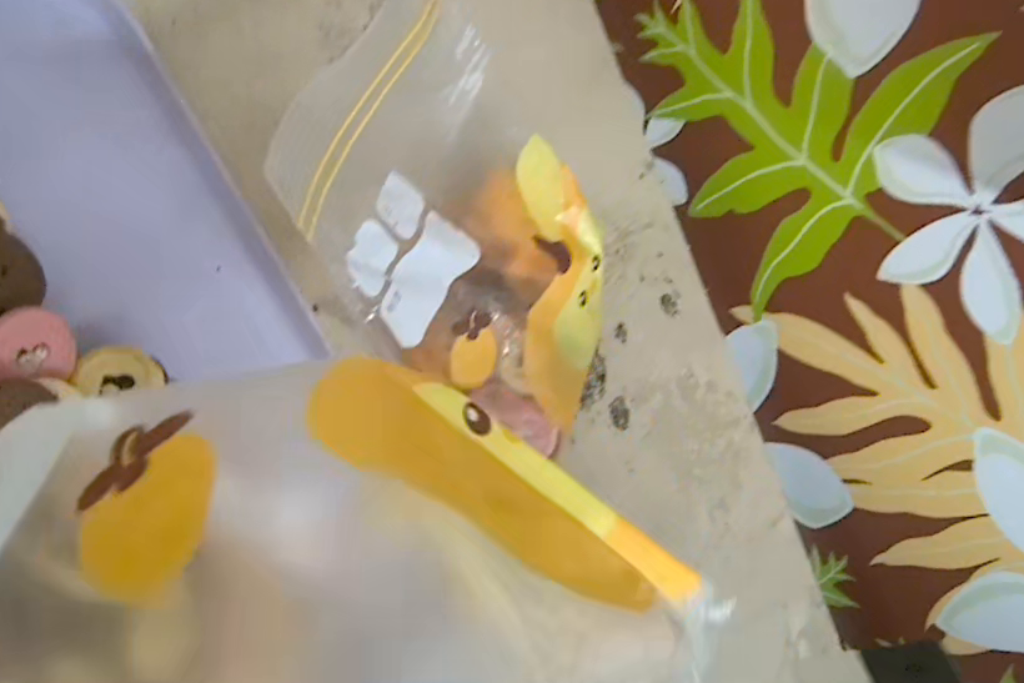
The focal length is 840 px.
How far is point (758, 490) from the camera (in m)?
0.589
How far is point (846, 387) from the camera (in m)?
0.633
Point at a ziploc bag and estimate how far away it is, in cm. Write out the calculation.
Position in the image: (441, 212)
Endpoints: (343, 55), (573, 420)
Size in pixels = sqrt((573 - 343)**2 + (420 - 55)**2) = 431 px
True size ~ 19.0 cm
Distance = focal length * true size / size in pixels = 840 * 19.0 / 431 = 37.0 cm
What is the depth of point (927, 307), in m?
0.579
